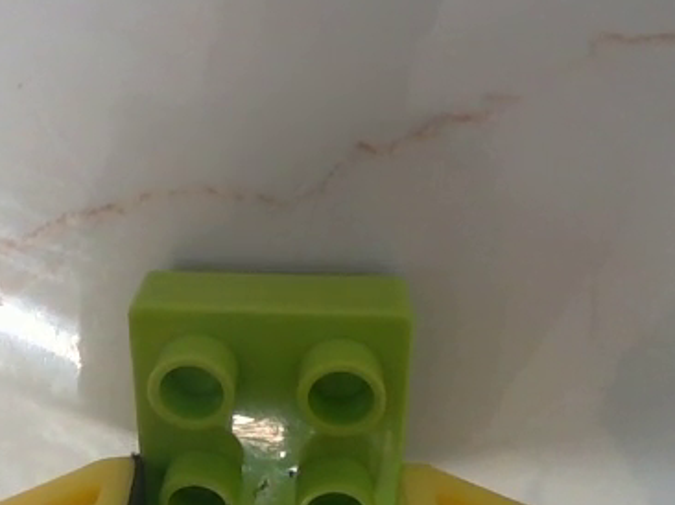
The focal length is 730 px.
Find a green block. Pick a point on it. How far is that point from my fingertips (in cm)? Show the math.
Where the fingertips would meet: pixel (268, 498), depth ~ 9.4 cm
Green block: pixel (268, 373), depth ~ 8.1 cm
Ahead = object depth - fingertip depth = 8.1 - 9.4 = -1.3 cm
Right of the fingertips ~ 0.0 cm
Down from the fingertips ~ -1.9 cm
Straight-line distance = sqrt(ahead**2 + right**2 + down**2) = sqrt((-1.3)**2 + 0.0**2 + (-1.9)**2) = 2.3 cm
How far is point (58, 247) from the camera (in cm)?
9.3
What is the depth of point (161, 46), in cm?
8.2
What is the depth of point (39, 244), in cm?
9.3
